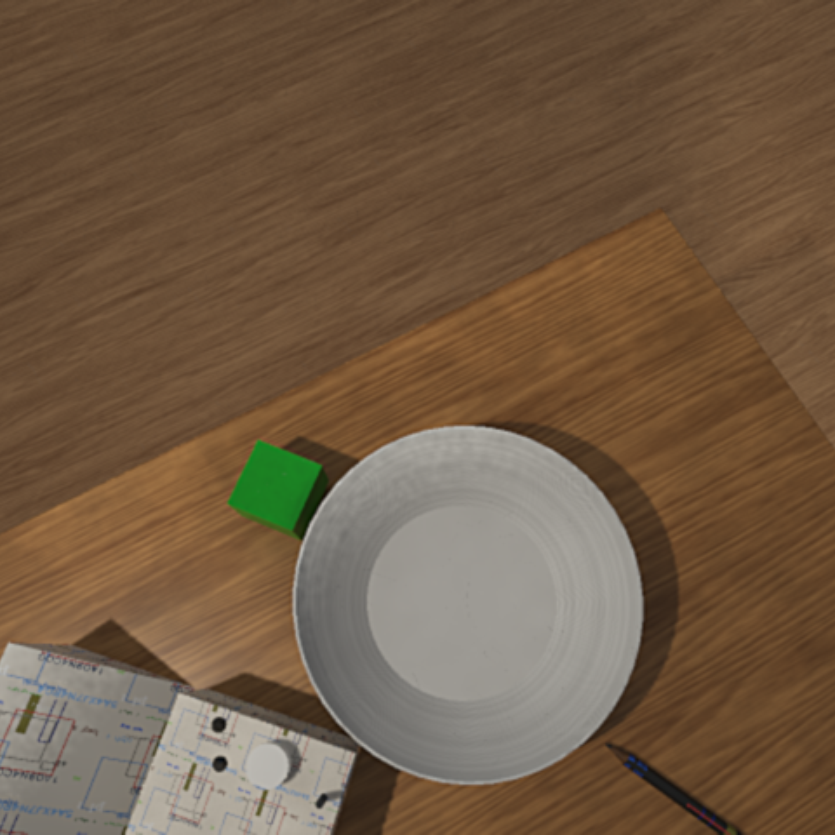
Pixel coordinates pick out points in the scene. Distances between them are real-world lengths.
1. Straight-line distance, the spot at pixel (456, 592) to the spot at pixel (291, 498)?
Around 15.6 centimeters
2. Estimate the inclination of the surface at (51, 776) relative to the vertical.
Around 47°
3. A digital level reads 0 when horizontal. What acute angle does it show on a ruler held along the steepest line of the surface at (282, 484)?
Around 0°
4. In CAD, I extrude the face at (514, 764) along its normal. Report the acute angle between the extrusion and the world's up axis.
Around 62°
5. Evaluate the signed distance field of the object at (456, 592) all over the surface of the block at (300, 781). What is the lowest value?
Around 0.6 centimeters
